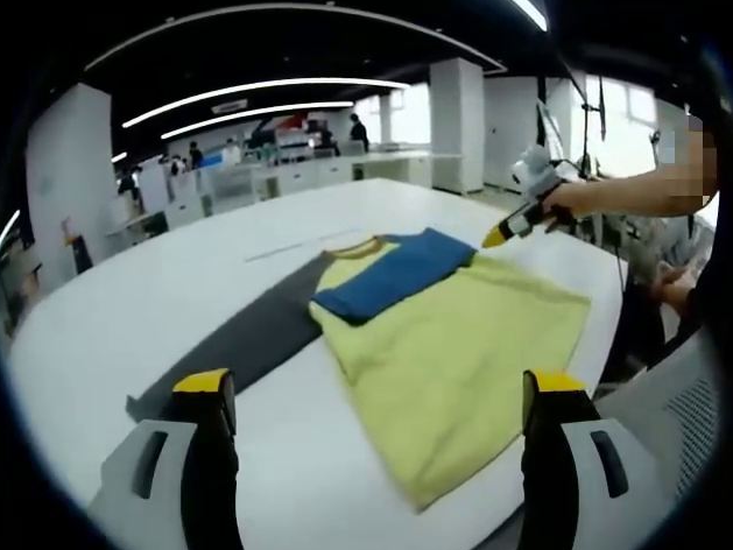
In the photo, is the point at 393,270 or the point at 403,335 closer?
the point at 403,335

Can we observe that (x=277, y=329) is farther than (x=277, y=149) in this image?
No

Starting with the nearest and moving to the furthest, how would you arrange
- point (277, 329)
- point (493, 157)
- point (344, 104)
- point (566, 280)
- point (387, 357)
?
point (387, 357) < point (277, 329) < point (566, 280) < point (493, 157) < point (344, 104)

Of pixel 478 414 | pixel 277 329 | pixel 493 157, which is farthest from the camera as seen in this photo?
pixel 493 157

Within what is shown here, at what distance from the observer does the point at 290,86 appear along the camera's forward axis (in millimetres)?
4570

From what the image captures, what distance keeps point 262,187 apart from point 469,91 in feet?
12.57

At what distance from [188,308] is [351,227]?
1.372 ft

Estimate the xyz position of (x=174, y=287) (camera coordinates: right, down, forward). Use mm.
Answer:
(-411, 29, 410)

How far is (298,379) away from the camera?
0.24m

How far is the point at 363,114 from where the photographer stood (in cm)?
587.8

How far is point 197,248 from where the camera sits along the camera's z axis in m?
0.58

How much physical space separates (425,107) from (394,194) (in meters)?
5.09

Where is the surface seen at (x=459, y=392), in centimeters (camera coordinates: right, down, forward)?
(8.7, 11.1, 20.4)

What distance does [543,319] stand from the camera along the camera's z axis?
26.9cm

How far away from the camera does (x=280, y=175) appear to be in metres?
2.18

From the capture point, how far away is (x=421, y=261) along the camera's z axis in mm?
418

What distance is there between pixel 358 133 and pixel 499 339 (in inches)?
192.36

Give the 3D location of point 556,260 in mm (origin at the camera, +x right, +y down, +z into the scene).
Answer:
(391, -28, 401)

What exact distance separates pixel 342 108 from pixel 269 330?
7428 millimetres

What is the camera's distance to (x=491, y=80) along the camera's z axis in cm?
339.1

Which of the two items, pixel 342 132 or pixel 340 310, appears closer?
pixel 340 310

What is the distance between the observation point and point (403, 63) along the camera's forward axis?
11.906 feet

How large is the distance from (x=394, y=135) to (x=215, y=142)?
4.72 meters
